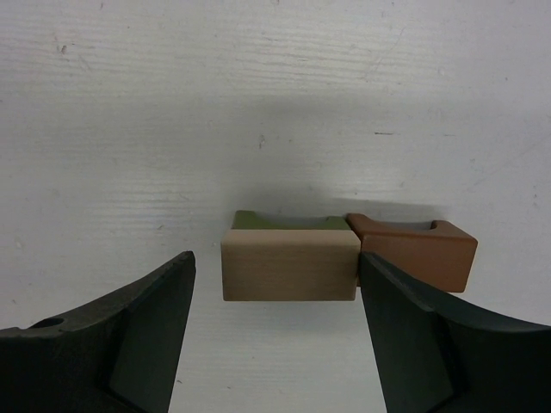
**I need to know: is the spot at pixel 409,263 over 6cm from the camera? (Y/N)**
Y

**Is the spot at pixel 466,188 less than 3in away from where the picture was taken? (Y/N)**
N

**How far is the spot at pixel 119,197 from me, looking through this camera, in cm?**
~17.3cm

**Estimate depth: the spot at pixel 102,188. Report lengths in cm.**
~17.1cm

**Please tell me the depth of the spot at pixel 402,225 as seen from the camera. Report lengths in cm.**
~18.4cm

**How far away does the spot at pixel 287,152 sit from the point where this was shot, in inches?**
~6.7in

